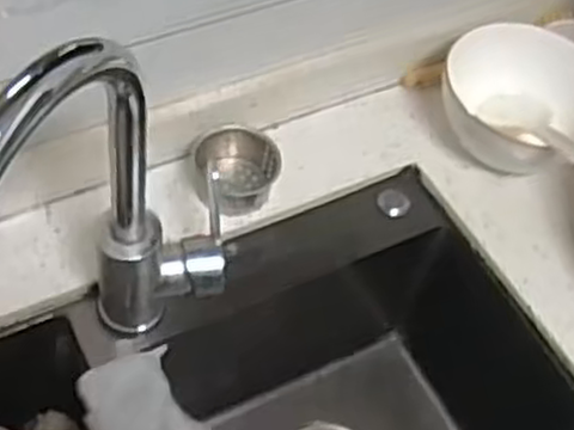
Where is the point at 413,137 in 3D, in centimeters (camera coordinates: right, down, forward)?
(11.8, -7.2, 83.8)

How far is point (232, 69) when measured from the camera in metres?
0.747

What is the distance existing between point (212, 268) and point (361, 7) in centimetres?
28.7

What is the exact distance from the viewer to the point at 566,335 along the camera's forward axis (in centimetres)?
73.7

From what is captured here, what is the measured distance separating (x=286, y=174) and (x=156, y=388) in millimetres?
384

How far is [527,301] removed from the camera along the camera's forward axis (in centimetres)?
75.3

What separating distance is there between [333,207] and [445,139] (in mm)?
131

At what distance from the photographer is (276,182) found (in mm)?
770

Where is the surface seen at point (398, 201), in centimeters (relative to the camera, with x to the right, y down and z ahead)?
(10.1, -1.3, 81.3)

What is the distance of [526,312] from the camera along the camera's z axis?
2.462 feet

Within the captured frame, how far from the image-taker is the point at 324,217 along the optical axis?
0.799 meters

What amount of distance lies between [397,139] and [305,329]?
22.9 centimetres

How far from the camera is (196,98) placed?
2.430 feet

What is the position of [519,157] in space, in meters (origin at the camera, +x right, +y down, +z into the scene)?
(0.203, -0.051, 0.790)

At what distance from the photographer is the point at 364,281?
944 millimetres

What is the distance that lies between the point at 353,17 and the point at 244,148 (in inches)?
6.07

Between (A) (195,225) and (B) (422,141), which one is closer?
(A) (195,225)

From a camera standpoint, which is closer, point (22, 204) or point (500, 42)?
point (22, 204)

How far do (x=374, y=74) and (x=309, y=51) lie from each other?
0.094m

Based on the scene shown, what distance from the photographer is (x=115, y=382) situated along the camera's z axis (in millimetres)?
430

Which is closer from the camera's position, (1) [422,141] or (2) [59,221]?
(2) [59,221]
